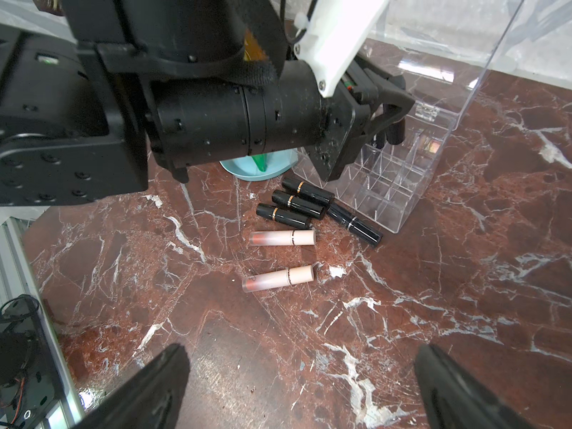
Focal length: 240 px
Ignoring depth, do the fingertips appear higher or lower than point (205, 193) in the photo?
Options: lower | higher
lower
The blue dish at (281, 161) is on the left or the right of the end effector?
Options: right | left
left
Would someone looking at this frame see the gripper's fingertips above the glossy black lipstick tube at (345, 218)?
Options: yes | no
no
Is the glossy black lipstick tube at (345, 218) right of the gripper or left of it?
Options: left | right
right
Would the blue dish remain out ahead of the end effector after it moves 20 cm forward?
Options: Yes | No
Yes
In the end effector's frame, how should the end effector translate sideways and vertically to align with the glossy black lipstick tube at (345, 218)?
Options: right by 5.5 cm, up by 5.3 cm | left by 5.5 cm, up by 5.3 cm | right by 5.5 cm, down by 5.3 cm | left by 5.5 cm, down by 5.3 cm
right by 5.5 cm, down by 5.3 cm
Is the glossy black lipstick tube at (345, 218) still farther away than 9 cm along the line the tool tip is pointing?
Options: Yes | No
Yes
